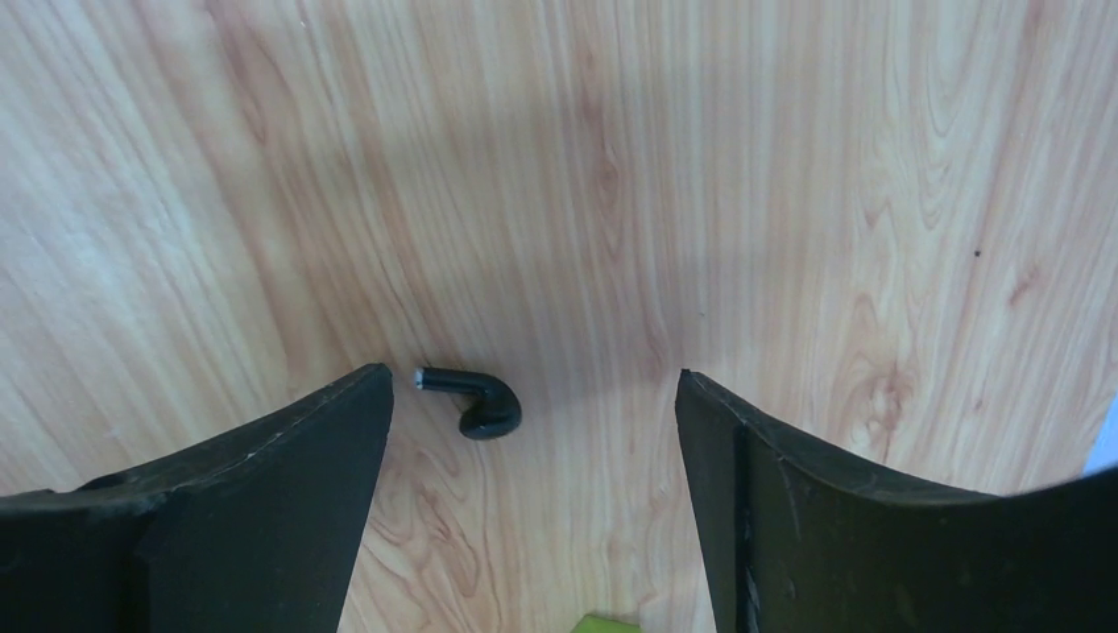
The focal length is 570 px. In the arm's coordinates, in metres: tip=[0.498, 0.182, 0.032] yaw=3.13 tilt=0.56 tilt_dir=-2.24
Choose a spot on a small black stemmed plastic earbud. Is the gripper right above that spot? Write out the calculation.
Small black stemmed plastic earbud: at (491, 418)
Going straight down, the gripper lands at: (513, 355)
Gap right in the picture ≈ -0.009 m
Gap up in the picture ≈ -0.017 m
Picture right, in the arm's axes = (cos(yaw), sin(yaw)) = (cos(3.13), sin(3.13)) = (-1.000, 0.012)
Picture up, in the arm's axes = (-sin(yaw), cos(yaw)) = (-0.012, -1.000)
Move = gap right × picture right + gap up × picture up = -0.009 × (-1.000, 0.012) + (-0.017) × (-0.012, -1.000) = (0.009, 0.017) m
Goal = tip + move = (0.498, 0.182) + (0.009, 0.017) = (0.507, 0.199) m
Length of the move = √(0.009² + 0.017²) = 0.019 m
Lined up (within 0.02 m)? 0.019 < 0.02, so yes
